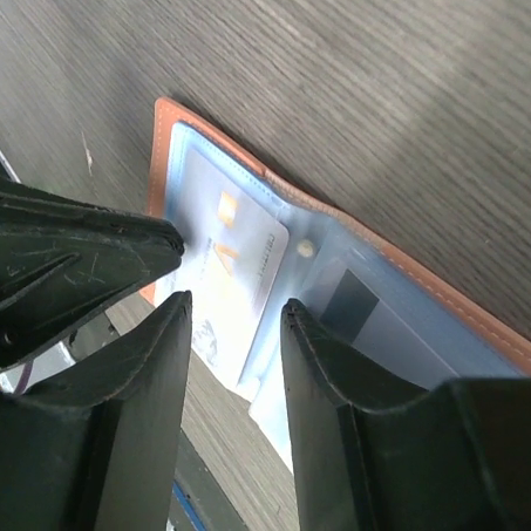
To protect a centred gripper from the tan leather cover at (508, 342), on which side should a bumper pad go, left or right? right
On a centred gripper, which side is a bumper pad against the tan leather cover at (508, 342) least needed, left or right? left
